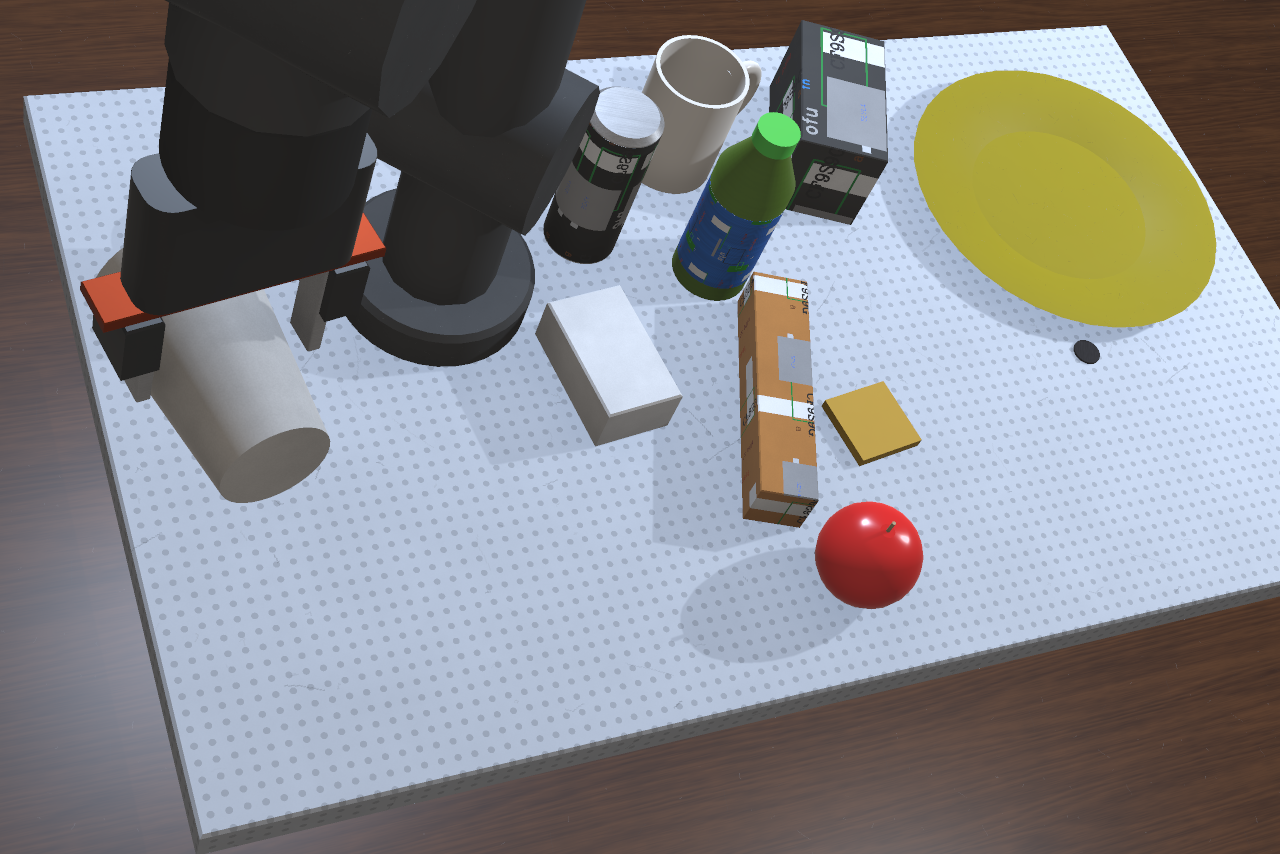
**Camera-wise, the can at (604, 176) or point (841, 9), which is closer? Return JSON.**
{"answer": "can at (604, 176)"}

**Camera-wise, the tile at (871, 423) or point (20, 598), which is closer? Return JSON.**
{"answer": "tile at (871, 423)"}

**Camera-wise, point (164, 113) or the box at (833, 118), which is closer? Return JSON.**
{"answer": "point (164, 113)"}

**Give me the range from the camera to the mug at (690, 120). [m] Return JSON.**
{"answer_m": 1.27}

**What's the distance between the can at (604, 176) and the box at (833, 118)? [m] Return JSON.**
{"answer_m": 0.22}

